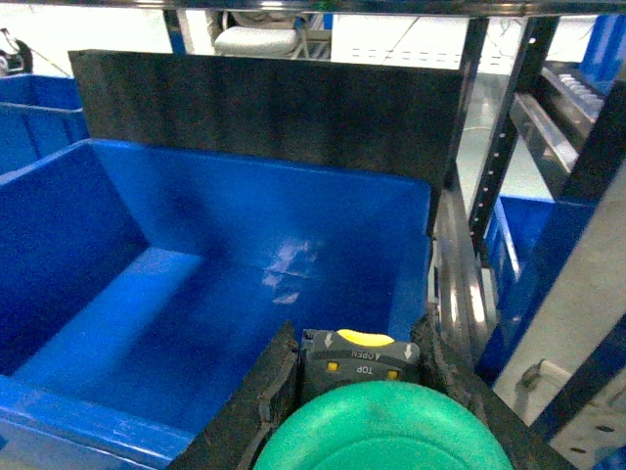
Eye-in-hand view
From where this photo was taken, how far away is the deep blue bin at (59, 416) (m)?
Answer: ~0.214 metres.
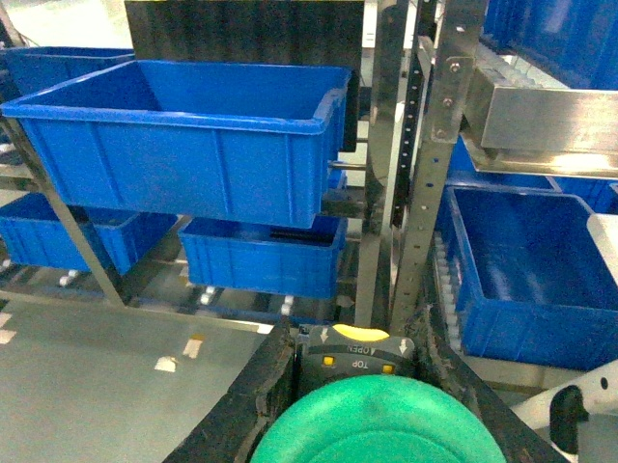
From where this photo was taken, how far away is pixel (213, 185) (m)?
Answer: ~0.567 metres.
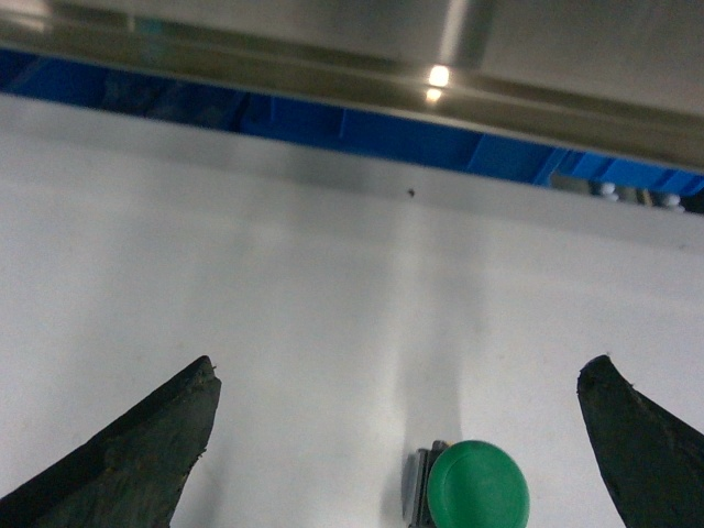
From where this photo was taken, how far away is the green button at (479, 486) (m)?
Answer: ~0.160 metres.
